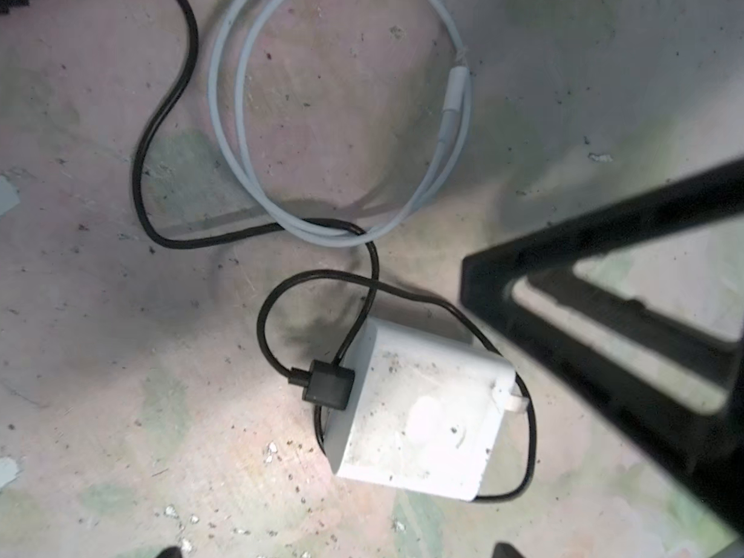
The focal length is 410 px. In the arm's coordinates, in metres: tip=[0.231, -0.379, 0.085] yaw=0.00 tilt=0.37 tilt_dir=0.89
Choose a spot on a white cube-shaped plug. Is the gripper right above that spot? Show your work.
White cube-shaped plug: at (412, 434)
Spot straight below the gripper: (294, 421)
Offset right in the image: about 0.037 m
Offset up in the image: about 0.006 m (as if seen from straight overhead; perspective puts the point's pixel below the landing spot)
Image right, in the arm's axes = (cos(yaw), sin(yaw)) = (cos(0.00), sin(0.00)) = (1.000, 0.000)
Image up, in the arm's axes = (-sin(yaw), cos(yaw)) = (0.000, 1.000)
Move = offset right * image right + offset up * image up = 0.037 * (1.000, 0.000) + 0.006 * (0.000, 1.000) = (0.037, 0.006) m
Target = tip + move = (0.231, -0.379) + (0.037, 0.006) = (0.268, -0.373) m
Length of the move = sqrt(0.037^2 + 0.006^2) = 0.037 m
Lined up (within 0.02 m)? 0.037 >= 0.02, so no
